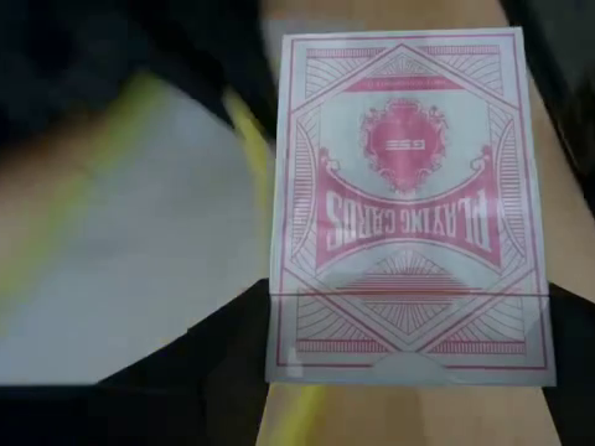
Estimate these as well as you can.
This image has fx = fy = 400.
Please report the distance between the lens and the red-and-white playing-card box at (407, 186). ~0.105m
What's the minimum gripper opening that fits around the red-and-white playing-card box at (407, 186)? ~0.068m
